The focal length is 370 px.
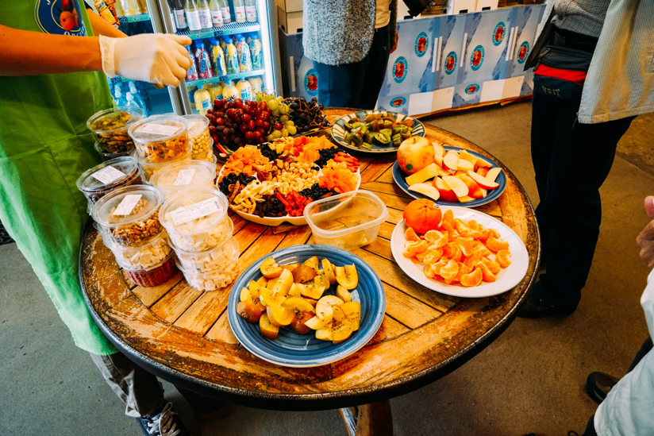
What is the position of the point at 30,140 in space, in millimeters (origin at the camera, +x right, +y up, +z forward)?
(-845, 222, 1054)

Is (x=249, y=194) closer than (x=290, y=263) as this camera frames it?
No

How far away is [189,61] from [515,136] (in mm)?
3520

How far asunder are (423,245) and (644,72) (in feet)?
3.62

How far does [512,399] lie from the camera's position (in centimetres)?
172

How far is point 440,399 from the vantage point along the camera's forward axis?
1.73 m

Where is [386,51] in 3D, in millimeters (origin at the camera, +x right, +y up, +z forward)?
(385, 1069, 2373)

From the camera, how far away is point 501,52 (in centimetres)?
392

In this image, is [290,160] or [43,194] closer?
[43,194]

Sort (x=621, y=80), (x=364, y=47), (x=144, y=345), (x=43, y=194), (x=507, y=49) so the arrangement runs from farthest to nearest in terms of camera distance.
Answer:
1. (x=507, y=49)
2. (x=364, y=47)
3. (x=621, y=80)
4. (x=43, y=194)
5. (x=144, y=345)

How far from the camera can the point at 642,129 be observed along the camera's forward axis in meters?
3.91

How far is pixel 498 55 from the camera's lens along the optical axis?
394 cm

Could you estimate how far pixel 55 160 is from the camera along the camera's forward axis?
111 centimetres

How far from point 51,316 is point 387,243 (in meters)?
2.14

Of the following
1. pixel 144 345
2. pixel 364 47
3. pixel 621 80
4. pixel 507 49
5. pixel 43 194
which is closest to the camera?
pixel 144 345

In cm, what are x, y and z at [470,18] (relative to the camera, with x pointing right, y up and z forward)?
(138, 191, 355)

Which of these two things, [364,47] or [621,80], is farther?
[364,47]

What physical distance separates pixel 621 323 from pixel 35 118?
276cm

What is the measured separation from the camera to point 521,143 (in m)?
3.67

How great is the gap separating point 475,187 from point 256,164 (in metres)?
0.80

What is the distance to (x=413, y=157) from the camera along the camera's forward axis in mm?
1360

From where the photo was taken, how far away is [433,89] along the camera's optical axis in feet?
12.8

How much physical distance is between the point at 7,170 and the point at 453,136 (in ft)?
5.34
